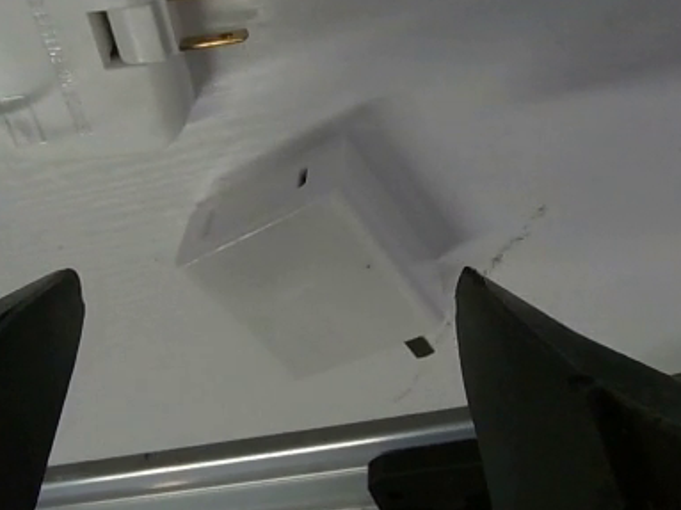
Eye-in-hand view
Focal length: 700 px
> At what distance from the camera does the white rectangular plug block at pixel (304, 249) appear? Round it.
The depth of the white rectangular plug block at pixel (304, 249) is 18 cm.
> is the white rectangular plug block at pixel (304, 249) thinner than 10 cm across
Yes.
